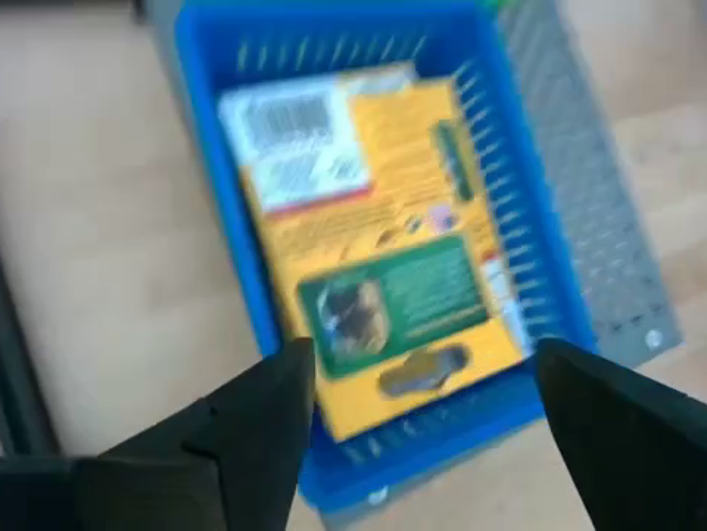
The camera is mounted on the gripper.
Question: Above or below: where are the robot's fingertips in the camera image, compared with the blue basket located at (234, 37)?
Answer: below

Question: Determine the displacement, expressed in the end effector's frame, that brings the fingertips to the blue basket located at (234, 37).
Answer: left: 7.6 cm, up: 8.1 cm, forward: 13.5 cm

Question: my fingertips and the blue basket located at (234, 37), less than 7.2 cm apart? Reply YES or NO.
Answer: NO

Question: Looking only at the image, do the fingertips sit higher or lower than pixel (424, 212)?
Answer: lower

